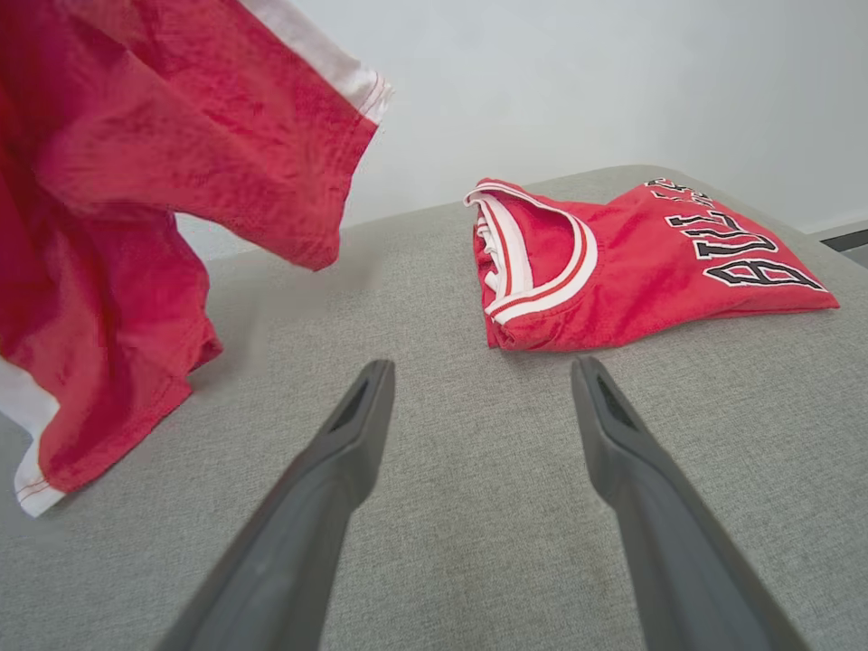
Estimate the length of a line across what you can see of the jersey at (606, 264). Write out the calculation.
Physical size ~ 21.8 cm
Opposite edges: (477, 265), (802, 263)
Size in pixels = sqrt((802 - 477)**2 + (265 - 263)**2) = 325 px
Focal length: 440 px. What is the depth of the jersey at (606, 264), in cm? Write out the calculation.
Depth = focal length * physical size / size in pixels = 440 * 21.8 / 325 = 29.5 cm
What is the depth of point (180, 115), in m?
0.21
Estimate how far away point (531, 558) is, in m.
0.18
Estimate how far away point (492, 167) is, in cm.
66.1
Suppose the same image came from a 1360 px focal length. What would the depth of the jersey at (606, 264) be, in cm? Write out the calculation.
Depth = focal length * physical size / size in pixels = 1360 * 21.8 / 325 = 91.2 cm
